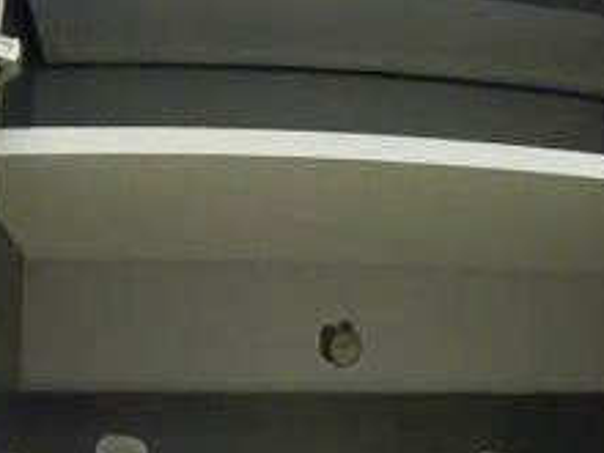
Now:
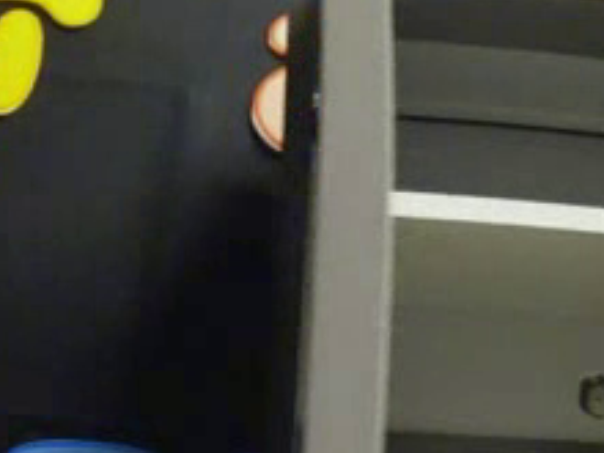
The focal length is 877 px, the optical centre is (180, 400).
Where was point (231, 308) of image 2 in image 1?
out of view
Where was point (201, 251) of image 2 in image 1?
out of view
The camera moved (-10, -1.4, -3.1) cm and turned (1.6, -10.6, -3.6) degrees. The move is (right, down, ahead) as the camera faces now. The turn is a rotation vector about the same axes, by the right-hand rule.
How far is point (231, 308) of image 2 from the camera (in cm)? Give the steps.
In image 1: out of view, so can't triangulate
Depth by eye ≈ 88.9 cm
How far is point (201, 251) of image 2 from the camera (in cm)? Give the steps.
In image 1: out of view, so can't triangulate
Depth by eye ≈ 89.4 cm
